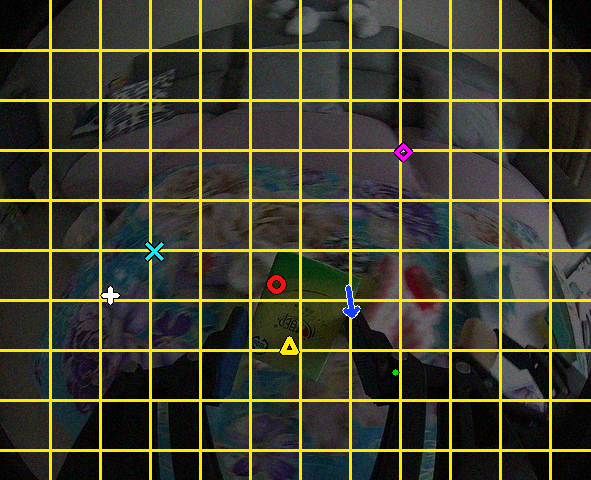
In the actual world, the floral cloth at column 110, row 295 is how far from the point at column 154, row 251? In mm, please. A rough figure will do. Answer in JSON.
{"result_mm": 99}
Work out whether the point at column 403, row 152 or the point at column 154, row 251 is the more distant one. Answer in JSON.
{"result": "point at column 403, row 152"}
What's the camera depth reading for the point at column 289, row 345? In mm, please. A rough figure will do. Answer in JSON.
{"result_mm": 114}
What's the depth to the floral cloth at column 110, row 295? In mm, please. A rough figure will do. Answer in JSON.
{"result_mm": 248}
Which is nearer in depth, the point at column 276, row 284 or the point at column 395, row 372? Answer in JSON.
{"result": "point at column 395, row 372"}
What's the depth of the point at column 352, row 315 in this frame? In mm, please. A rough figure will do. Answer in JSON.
{"result_mm": 107}
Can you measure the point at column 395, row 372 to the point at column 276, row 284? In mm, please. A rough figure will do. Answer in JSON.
{"result_mm": 73}
